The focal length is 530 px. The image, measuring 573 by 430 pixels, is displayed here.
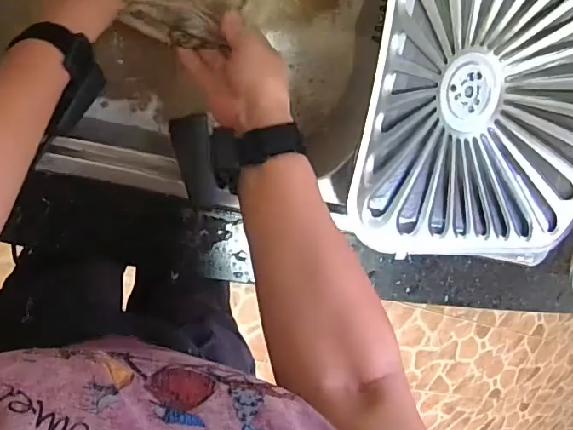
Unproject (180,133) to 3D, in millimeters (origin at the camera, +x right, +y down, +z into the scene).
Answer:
(-76, -58, 368)

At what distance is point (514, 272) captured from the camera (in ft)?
2.088

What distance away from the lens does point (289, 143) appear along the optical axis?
393mm

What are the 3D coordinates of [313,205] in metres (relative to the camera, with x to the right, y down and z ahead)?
(0.019, -0.007, 0.380)

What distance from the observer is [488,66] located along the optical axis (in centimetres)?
56.9

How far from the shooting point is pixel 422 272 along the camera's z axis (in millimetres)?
584

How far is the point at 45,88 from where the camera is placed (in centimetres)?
33.5

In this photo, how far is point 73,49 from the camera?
353mm

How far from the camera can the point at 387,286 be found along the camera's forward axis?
0.579 meters

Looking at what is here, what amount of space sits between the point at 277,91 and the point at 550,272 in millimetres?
485

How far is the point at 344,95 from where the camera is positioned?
559 mm

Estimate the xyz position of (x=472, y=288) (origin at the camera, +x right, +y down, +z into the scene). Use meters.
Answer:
(0.234, 0.091, 0.618)

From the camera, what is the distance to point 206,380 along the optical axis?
0.963ft
